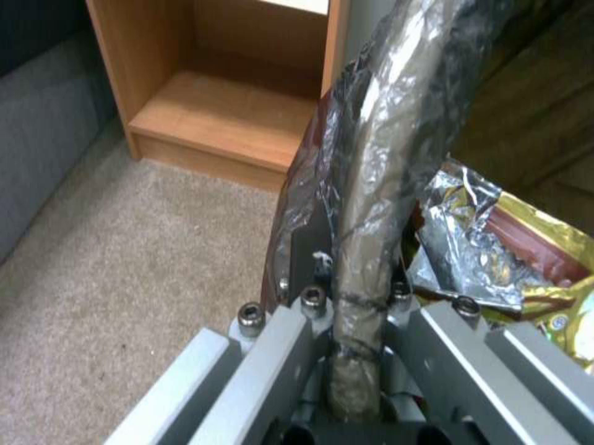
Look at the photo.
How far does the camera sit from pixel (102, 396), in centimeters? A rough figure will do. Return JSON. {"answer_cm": 36}
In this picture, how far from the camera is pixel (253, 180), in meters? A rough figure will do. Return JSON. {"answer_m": 0.58}
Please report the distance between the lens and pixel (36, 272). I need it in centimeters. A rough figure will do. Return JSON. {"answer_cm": 43}
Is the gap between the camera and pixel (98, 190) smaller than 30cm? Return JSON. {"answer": false}
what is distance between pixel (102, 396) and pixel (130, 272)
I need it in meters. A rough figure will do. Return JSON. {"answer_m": 0.14}
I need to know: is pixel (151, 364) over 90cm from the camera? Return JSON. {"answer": false}
